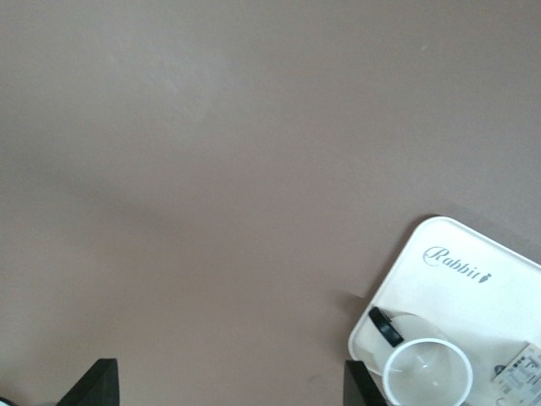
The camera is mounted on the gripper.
Query: how much to nudge the hand left or right for the cup
A) 0.231 m to the left B) 0.231 m to the right
Result: B
Query: How far left or right should I steer the arm to line up with the black handle?
A) 0.156 m to the right B) 0.156 m to the left
Result: A
Query: Does the TCP fall short of the tray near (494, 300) after 0.5 m along its heading?
A) Yes B) No
Result: B
Query: lateral offset of the tray from the gripper fingers?
A) 0.313 m to the left B) 0.313 m to the right
Result: B
Query: How far forward along the approach axis does the cup sit relative to the gripper's fingertips?
A) 0.529 m B) 0.316 m C) 0.886 m
Result: B
Query: how far in front of the tool tip is the black handle, along the approach
A) 0.556 m B) 2.356 m C) 1.145 m D) 0.270 m
Result: D
